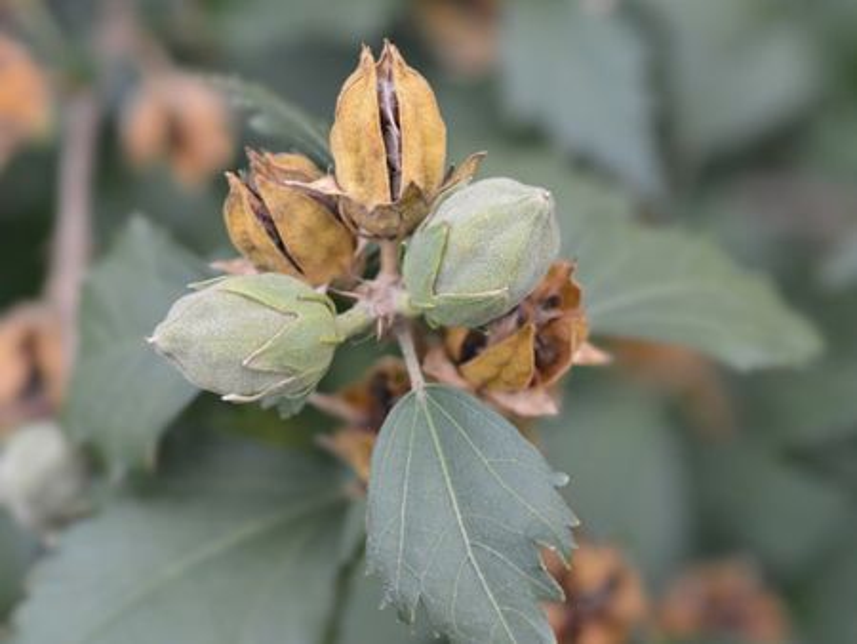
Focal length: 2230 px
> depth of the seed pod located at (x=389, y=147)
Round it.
26 cm
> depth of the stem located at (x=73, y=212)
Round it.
37 cm
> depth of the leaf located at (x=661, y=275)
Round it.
32 cm
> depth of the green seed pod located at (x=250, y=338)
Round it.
25 cm
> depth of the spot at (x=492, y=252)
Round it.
25 cm
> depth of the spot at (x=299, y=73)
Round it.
44 cm
